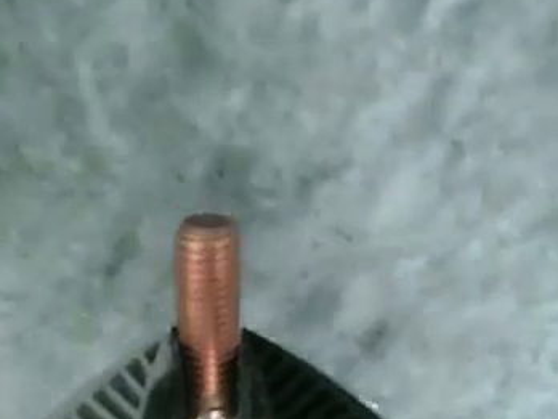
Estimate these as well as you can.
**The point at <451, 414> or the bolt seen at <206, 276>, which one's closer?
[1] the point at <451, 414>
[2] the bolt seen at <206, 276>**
2

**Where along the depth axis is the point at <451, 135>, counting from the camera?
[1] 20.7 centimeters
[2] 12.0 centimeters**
2

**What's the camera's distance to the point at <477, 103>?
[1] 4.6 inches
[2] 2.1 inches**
1

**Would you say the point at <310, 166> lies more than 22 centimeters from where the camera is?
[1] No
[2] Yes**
1

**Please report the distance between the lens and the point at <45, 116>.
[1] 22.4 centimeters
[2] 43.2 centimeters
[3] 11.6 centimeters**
3

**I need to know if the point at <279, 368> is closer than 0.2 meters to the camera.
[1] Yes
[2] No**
1

